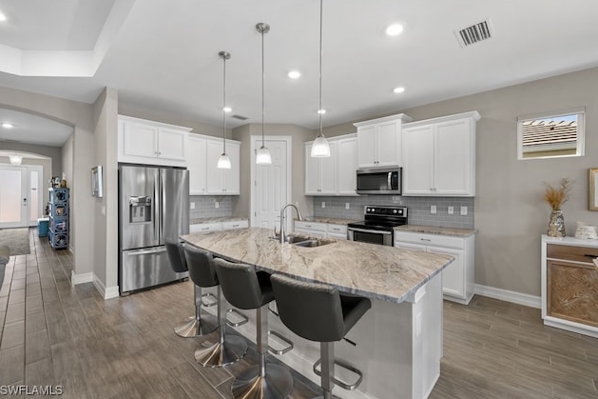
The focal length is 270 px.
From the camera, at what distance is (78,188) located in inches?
164

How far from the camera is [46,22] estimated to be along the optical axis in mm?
2607

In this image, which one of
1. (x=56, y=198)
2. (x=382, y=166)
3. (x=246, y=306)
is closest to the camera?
(x=246, y=306)

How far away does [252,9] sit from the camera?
2104 mm

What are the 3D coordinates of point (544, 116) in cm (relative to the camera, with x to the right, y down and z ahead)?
(298, -100, 327)

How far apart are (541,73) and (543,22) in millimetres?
1232

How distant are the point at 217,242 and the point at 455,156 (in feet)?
10.6

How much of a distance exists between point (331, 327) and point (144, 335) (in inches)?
90.2

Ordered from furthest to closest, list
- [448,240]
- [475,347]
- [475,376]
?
[448,240] > [475,347] > [475,376]

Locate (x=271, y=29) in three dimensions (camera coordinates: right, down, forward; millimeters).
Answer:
(-237, -1473, 2355)

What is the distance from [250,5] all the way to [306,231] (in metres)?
3.88

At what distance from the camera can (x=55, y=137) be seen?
6.88m

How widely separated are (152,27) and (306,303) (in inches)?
100

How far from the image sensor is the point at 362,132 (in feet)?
14.8

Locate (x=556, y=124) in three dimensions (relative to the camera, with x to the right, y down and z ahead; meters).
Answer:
(3.09, -0.90, 3.23)

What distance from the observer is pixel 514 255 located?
348 centimetres

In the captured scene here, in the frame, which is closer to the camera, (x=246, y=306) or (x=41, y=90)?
(x=246, y=306)

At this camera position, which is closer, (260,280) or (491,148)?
(260,280)

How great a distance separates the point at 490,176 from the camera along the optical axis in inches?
144

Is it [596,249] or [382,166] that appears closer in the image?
[596,249]

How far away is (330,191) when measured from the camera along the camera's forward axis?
5174 millimetres

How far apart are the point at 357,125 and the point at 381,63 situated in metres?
1.64

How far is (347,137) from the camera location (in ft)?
16.0
